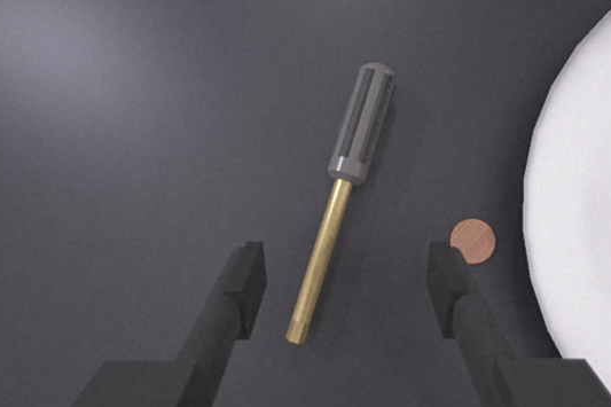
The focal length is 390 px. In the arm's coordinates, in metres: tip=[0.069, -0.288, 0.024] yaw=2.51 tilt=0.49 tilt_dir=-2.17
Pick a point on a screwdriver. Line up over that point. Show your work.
Screwdriver: at (345, 173)
Spot straight below the gripper: (348, 256)
Offset right in the image ≈ -0.001 m
Offset up in the image ≈ 0.039 m
Image right, in the arm's axes = (cos(yaw), sin(yaw)) = (cos(2.51), sin(2.51)) = (-0.807, 0.590)
Image up, in the arm's axes = (-sin(yaw), cos(yaw)) = (-0.590, -0.807)
Move = offset right × image right + offset up × image up = -0.001 × (-0.807, 0.590) + 0.039 × (-0.590, -0.807) = (-0.022, -0.032) m
New position = tip + move = (0.069, -0.288) + (-0.022, -0.032) = (0.047, -0.320) m
Length of the move = √((-0.022)² + (-0.032)²) = 0.039 m
Lined up already (within 0.02 m)? 0.039 ≥ 0.02, so no
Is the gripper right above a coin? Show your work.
Coin: at (474, 240)
Spot straight below the gripper: (348, 256)
Offset right in the image ≈ 0.062 m
Offset up in the image ≈ 0.008 m
Image right, in the arm's axes = (cos(yaw), sin(yaw)) = (cos(2.51), sin(2.51)) = (-0.807, 0.590)
Image up, in the arm's axes = (-sin(yaw), cos(yaw)) = (-0.590, -0.807)
Move = offset right × image right + offset up × image up = 0.062 × (-0.807, 0.590) + 0.008 × (-0.590, -0.807) = (-0.055, 0.030) m
New position = tip + move = (0.069, -0.288) + (-0.055, 0.030) = (0.014, -0.258) m
Length of the move = √((-0.055)² + 0.030²) = 0.063 m
Lined up (within 0.02 m)? 0.063 ≥ 0.02, so no
